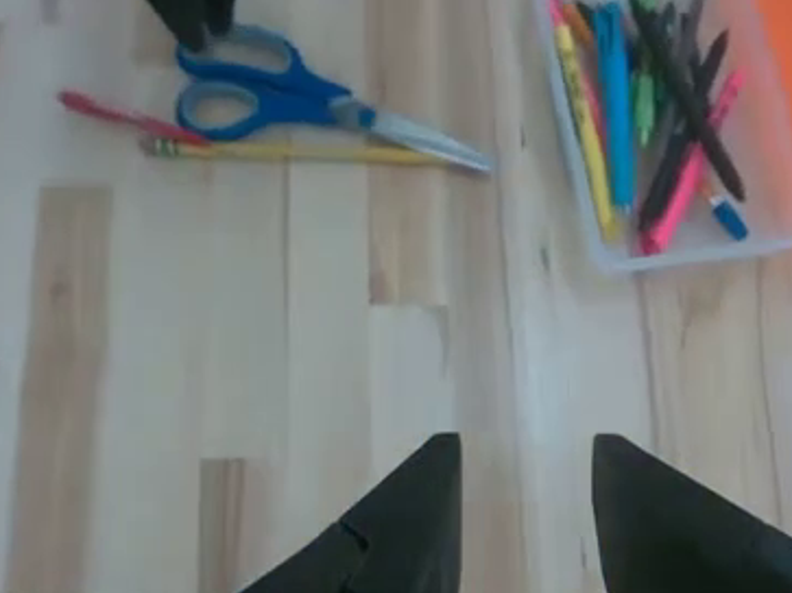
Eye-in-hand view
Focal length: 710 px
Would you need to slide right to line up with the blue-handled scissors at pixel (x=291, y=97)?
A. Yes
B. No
B

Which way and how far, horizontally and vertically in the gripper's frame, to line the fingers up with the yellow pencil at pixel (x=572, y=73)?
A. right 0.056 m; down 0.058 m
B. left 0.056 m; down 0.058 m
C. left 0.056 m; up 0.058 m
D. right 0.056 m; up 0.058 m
D

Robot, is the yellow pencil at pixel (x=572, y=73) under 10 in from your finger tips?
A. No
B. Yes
A

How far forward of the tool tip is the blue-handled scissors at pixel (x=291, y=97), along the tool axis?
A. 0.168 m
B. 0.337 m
B

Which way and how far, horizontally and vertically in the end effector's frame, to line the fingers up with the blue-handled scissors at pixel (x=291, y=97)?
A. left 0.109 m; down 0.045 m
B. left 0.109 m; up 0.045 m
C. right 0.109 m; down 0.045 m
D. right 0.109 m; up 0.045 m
B

